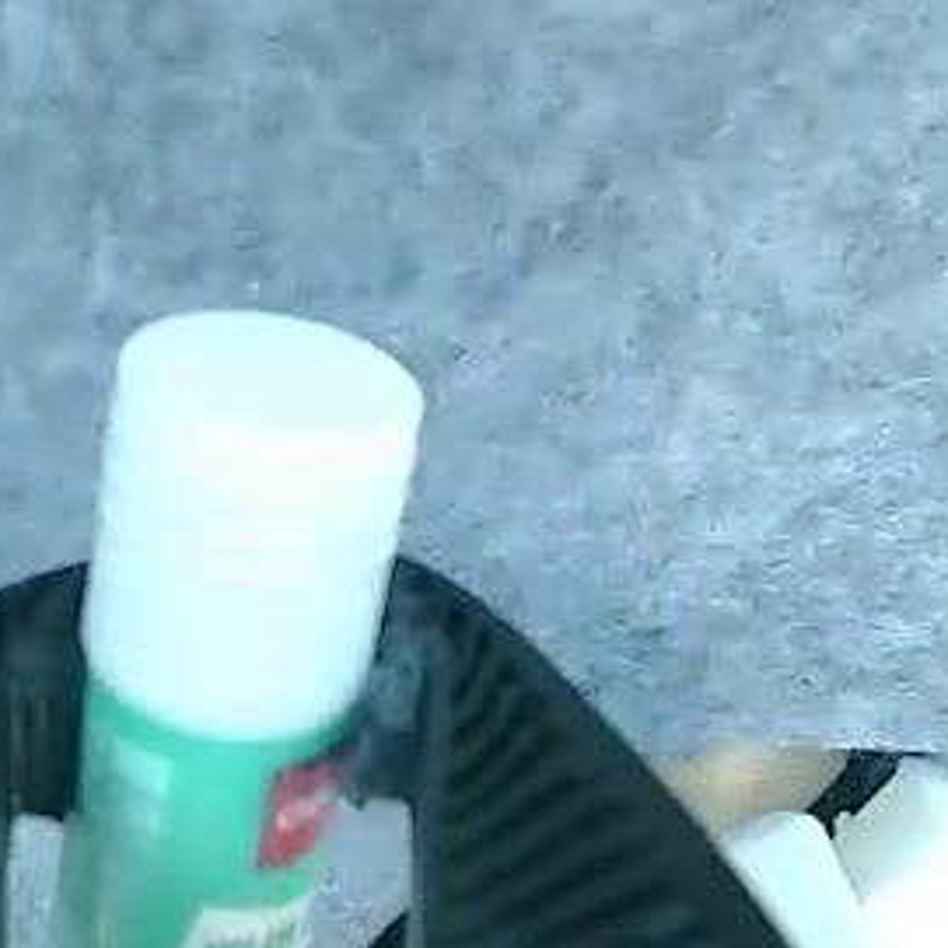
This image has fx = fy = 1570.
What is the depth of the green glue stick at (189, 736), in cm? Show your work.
Actual size ≈ 1.8 cm
Edges: (87, 719), (338, 761)
Size in pixels = √((338 - 87)² + (761 - 719)²) = 254 px
Distance from the camera = focal length × actual size / size in pixels = 1570 × 1.8 / 254 = 11.1 cm
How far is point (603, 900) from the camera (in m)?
0.091
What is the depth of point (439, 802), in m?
0.101
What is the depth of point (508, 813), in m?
0.099
